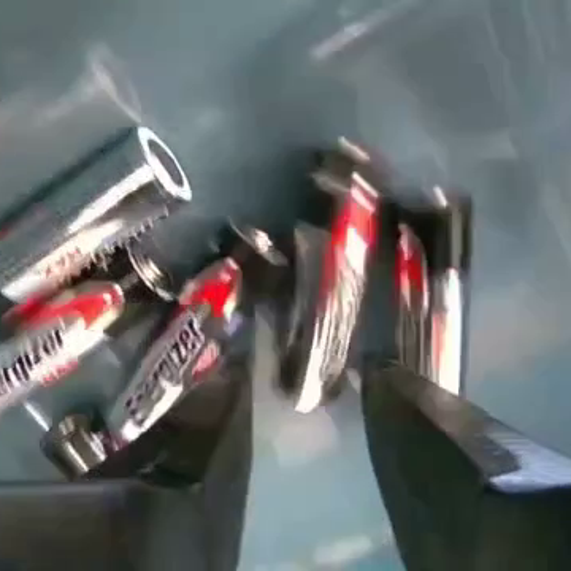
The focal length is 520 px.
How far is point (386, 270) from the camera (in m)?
0.12
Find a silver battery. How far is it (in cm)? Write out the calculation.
Location: (130, 189)
Edge pixels: (59, 189), (109, 253)
Apparent size = √((109 − 59)² + (253 − 189)²) = 81 px
True size ≈ 1.5 cm
Distance = focal length × true size / apparent size = 520 × 1.5 / 81 = 9.6 cm
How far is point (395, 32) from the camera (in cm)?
9.3
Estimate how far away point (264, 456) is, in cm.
14.4
